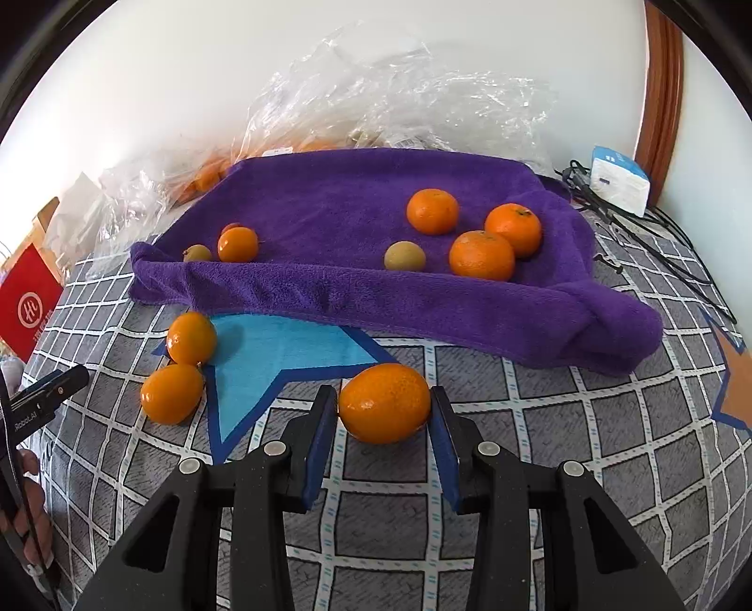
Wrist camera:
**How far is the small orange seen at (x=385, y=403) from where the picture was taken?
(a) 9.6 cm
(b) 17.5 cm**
a

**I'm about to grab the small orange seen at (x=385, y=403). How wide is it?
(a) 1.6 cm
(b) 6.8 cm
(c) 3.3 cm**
c

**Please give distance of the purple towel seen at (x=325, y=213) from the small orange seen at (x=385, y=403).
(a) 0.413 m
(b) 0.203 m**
b

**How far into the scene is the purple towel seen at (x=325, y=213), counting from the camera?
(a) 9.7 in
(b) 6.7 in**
a

